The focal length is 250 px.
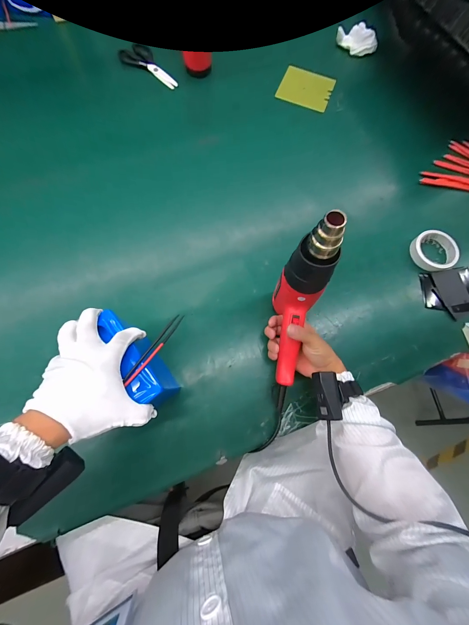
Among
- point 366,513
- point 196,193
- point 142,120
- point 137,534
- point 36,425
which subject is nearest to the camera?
point 36,425

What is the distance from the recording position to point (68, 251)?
50.5cm

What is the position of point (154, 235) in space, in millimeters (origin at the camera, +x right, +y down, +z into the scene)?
(-178, -170, 552)

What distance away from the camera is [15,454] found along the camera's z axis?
21.7 centimetres

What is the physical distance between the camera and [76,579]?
38.3 cm

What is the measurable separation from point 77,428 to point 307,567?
266mm

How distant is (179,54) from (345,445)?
3.206ft

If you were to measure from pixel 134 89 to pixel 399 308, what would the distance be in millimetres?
853

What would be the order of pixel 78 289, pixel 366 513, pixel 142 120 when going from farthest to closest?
pixel 142 120, pixel 78 289, pixel 366 513

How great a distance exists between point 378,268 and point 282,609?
0.553 meters

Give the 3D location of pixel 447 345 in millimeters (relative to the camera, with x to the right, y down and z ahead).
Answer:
(417, 65, 487)

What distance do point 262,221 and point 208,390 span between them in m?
0.382

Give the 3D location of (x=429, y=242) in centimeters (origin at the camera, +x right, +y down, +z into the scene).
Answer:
(43.5, -15.7, 55.6)

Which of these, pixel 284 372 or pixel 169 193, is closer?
pixel 284 372

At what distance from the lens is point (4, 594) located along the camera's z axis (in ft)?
2.238

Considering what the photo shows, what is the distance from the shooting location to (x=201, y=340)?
481 mm

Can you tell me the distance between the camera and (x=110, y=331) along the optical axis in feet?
1.096

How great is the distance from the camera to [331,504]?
422mm

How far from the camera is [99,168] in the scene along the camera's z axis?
60.5 centimetres

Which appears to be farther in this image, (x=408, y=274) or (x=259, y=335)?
(x=408, y=274)

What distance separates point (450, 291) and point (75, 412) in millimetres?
680

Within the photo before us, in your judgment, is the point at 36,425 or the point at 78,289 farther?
the point at 78,289

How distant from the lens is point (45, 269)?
494mm
